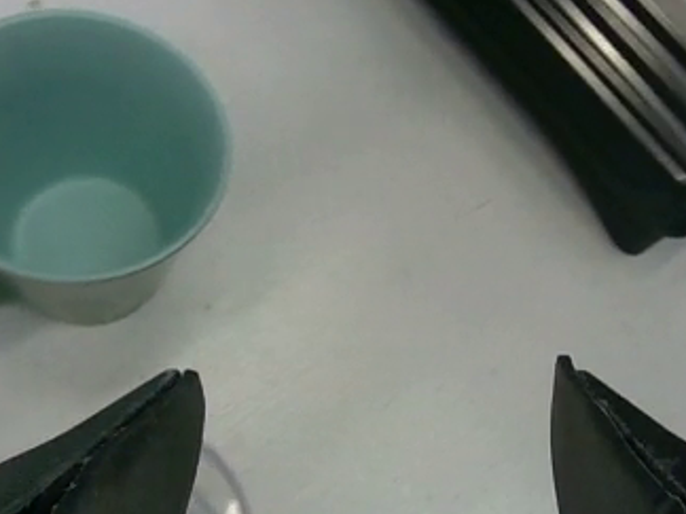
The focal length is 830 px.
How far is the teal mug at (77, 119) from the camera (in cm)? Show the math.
Physical span ≈ 12.3 cm
Edges: (6, 301), (117, 19)
Span in the image = √((117 - 6)² + (301 - 19)²) = 303 px
Distance = focal length × physical span / span in the image = 830 × 12.3 / 303 = 33.7 cm
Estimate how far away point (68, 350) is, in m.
0.36
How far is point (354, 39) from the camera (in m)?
0.46
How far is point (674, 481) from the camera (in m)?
0.09
